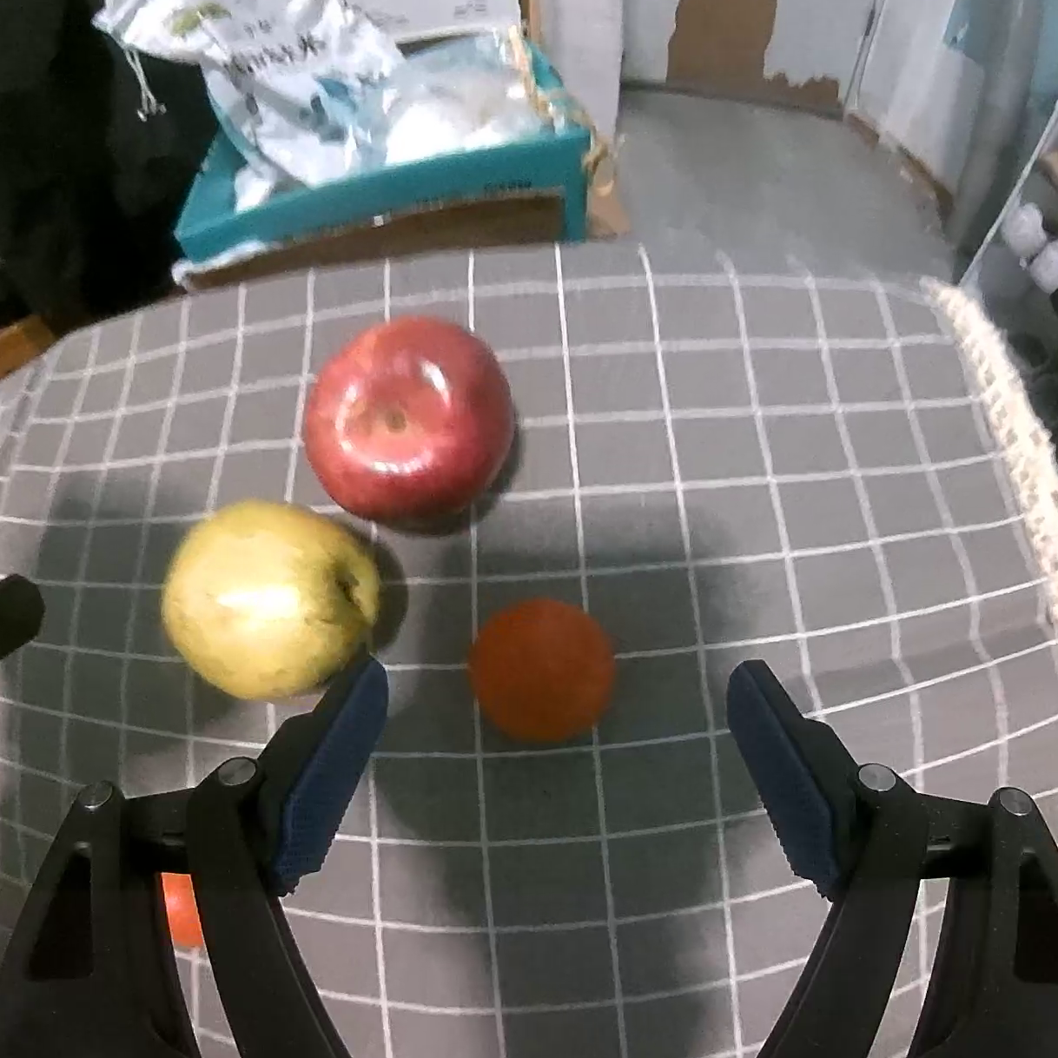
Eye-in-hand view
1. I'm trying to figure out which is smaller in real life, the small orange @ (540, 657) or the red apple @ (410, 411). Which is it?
the small orange
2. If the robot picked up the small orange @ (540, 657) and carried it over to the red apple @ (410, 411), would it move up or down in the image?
up
